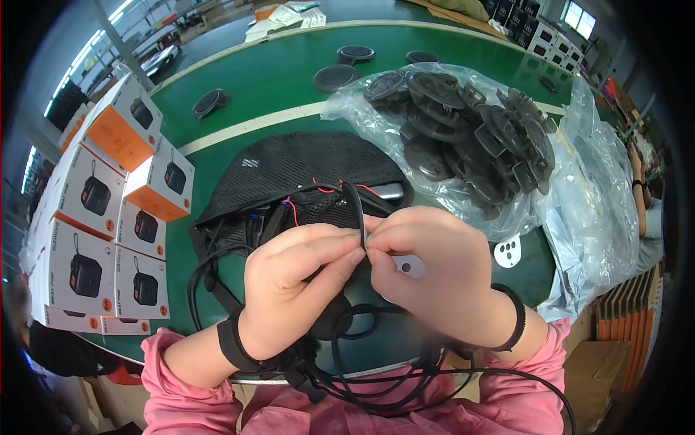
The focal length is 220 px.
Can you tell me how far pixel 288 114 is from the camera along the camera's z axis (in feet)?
1.18

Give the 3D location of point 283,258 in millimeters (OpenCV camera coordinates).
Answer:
(-34, 22, 132)

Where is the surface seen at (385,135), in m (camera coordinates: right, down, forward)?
(0.070, -0.132, 0.320)

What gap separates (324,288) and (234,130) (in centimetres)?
35.4

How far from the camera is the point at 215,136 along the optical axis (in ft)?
1.17

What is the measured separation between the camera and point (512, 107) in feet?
0.77

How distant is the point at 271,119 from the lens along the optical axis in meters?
0.36

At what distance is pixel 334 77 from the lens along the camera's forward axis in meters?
0.39

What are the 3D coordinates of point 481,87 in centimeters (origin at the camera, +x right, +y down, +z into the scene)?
(25.9, -24.3, 28.8)

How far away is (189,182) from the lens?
12.49 inches

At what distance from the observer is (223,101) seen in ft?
1.30

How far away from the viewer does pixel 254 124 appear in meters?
0.36

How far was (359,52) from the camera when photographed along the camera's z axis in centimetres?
41.1
